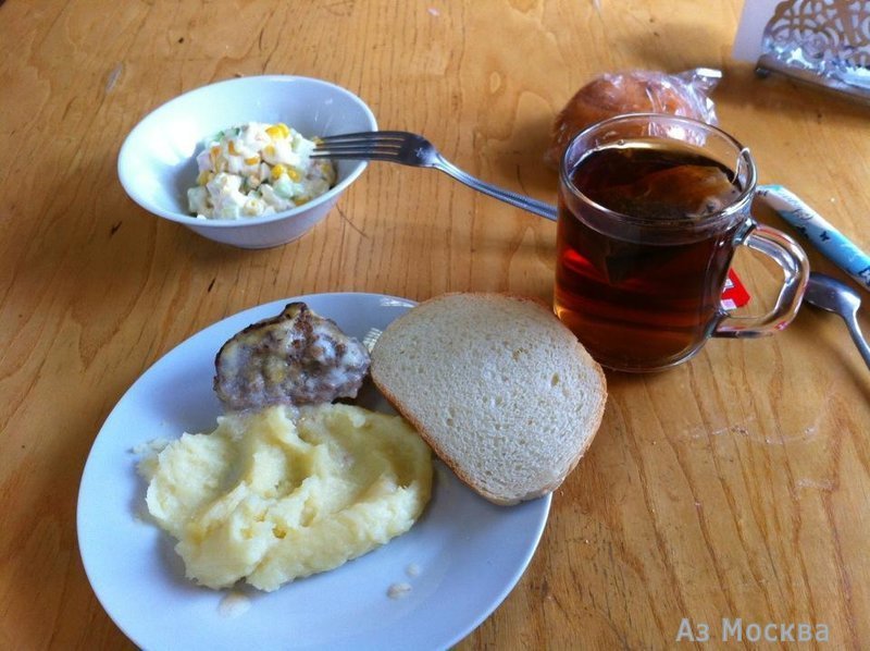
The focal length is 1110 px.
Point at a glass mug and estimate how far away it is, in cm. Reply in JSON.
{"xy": [660, 240], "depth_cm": 42.6}
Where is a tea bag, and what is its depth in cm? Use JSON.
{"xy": [673, 194], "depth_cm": 44.6}
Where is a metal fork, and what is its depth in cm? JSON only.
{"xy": [418, 159], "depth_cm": 54.4}
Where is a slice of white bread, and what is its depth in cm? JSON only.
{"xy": [493, 391], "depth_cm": 44.7}
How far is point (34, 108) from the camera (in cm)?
64.1
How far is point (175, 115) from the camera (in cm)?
55.9
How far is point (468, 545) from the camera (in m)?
0.415
